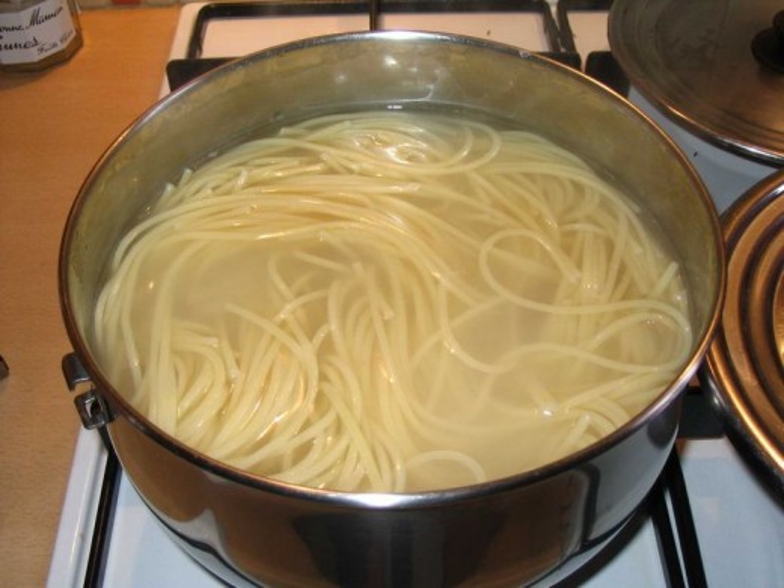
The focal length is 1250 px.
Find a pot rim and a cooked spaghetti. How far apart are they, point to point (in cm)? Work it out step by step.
Pot rim: at (383, 496), depth ≈ 39.2 cm
Cooked spaghetti: at (394, 306), depth ≈ 55.7 cm
Difference across the image ≈ 5.8 cm
Depth difference = 55.7 − 39.2 = 16.5 cm
Total distance = √(difference across the image² + depth difference²) = √(5.8² + 16.5²) = 17.5 cm
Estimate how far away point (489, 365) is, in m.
0.534
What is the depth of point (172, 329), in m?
0.550
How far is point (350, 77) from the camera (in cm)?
62.7
